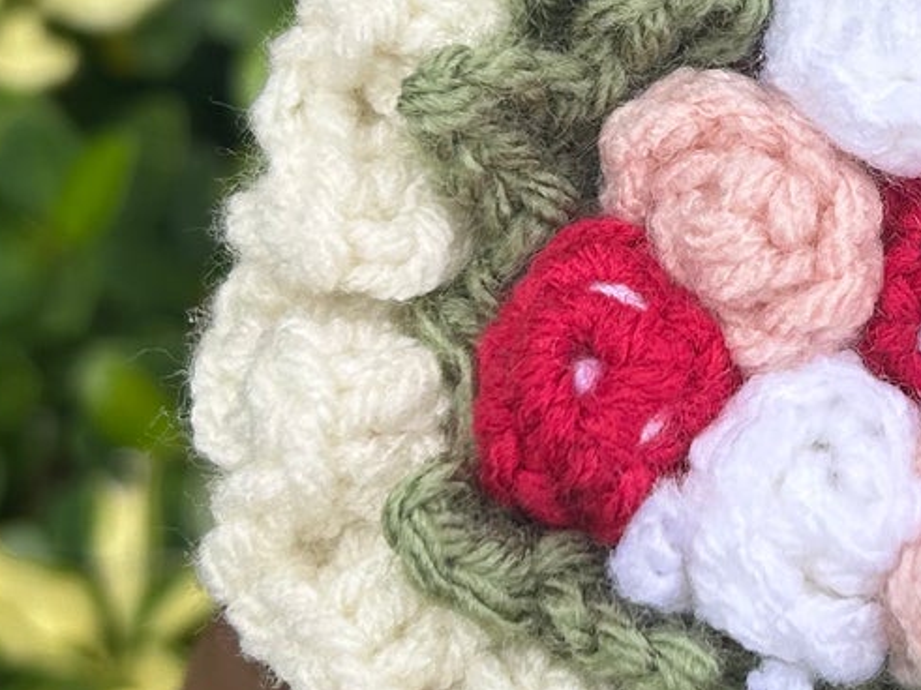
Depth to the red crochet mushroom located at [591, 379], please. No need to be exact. 30 centimetres
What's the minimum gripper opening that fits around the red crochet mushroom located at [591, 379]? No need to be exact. 3 centimetres
